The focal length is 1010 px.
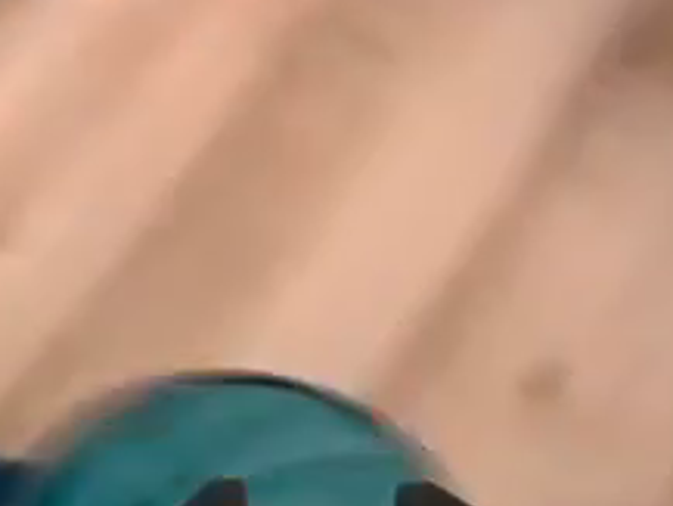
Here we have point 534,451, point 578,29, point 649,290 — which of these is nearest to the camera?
point 534,451

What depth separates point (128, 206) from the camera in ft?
1.202

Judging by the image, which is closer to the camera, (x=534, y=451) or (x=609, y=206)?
(x=534, y=451)

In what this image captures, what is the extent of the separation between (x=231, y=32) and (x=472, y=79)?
3.80 inches

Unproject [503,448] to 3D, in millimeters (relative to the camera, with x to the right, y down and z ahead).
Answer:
(58, 69, 355)

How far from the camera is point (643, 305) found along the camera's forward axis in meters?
0.384

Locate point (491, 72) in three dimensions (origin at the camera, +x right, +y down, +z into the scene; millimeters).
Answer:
(59, -70, 412)

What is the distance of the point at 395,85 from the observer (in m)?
0.403

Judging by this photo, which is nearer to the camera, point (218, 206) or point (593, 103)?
point (218, 206)

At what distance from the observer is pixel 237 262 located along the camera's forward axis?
0.365 m

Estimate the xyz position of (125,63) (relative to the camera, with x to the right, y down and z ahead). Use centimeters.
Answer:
(-8.2, -7.2, 38.8)

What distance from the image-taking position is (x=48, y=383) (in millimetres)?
337

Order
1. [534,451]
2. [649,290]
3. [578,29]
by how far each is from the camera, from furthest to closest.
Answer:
[578,29], [649,290], [534,451]

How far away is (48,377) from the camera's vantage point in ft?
1.109

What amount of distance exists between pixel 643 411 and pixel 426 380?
79 mm

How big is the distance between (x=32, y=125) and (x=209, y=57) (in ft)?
0.240

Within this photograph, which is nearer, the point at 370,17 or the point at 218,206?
the point at 218,206

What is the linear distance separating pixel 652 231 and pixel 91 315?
0.213 m

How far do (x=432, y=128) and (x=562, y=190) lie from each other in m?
0.055

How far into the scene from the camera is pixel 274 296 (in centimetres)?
36.2

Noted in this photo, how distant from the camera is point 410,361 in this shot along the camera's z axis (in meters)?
0.361

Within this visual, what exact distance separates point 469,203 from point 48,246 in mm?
158

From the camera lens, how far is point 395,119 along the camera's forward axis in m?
0.397
